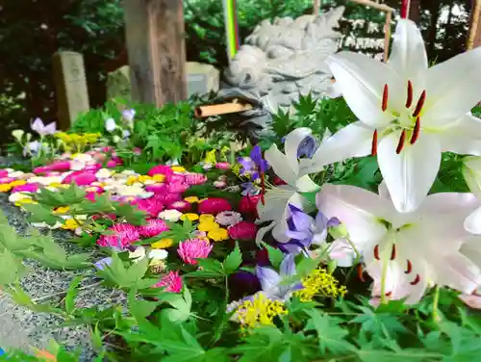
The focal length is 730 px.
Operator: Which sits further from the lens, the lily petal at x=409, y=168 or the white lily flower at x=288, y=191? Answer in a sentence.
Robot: I think the white lily flower.
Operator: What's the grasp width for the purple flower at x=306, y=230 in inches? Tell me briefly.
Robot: Close to 2.4 inches.
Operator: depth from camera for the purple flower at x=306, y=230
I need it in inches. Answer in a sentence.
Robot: The depth is 36.3 inches.
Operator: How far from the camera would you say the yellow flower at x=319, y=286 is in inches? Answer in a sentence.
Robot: The yellow flower at x=319, y=286 sits about 35.9 inches away.
